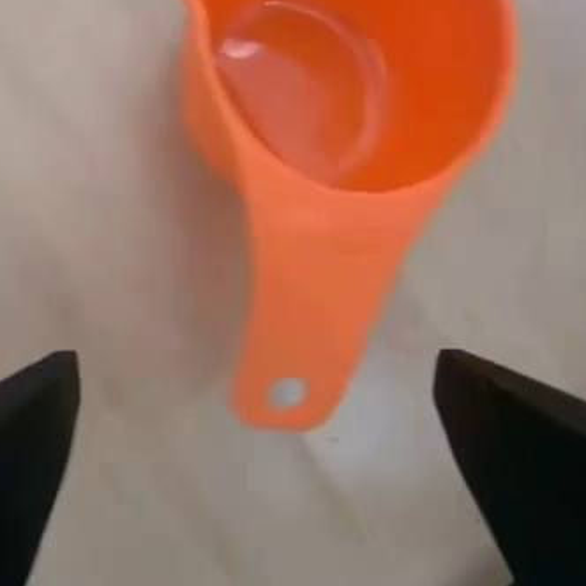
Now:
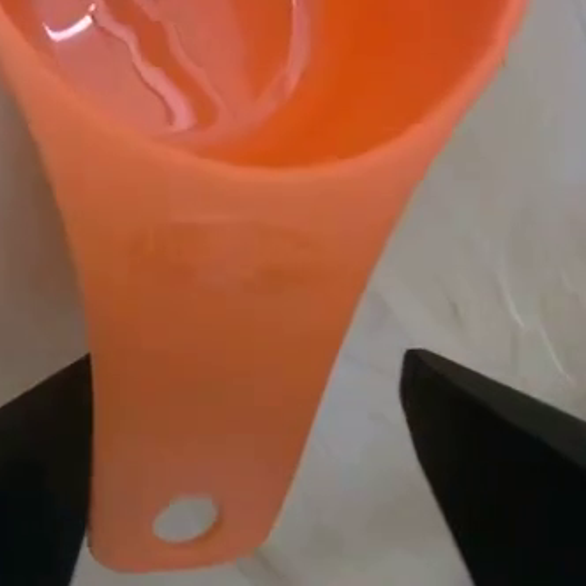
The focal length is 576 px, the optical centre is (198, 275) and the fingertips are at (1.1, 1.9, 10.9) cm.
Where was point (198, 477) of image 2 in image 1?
[298, 366]
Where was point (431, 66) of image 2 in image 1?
[444, 142]
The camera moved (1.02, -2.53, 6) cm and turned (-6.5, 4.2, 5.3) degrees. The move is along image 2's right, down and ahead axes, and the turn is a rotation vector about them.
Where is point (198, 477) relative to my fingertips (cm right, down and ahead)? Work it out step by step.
Match in image 1: (298, 366)
Lens distortion: small
Without the rotation = (298, 366) rotated by (6.5, -4.2, -5.3) degrees = (259, 292)
Disparity in y = 292 - 477 = -185 px
Pixels from centre = 292 - 275 = 17 px
Depth = (focal length × move down - pixels from centre × move ahead) / disparity = (576 × (-2.53) - 17 × 6) / (-185) = (-1457.28 - 102) / (-185) = -1559.28 / (-185) = 8.4 cm
Right of the camera = (x - centre x) × depth / focal length = (198 - 198) × 8.4 / 576 = 0.0 cm
Down from the camera = (y - centre y) × depth / focal length = (477 - 275) × 8.4 / 576 = 2.9 cm
From the fingertips = (right, down, depth) - fingertips = (0.0, 2.9, 8.4) - (1.1, 1.9, 10.9) = (-1.1, 1.0, -2.5) cm
Between the fingers? maybe
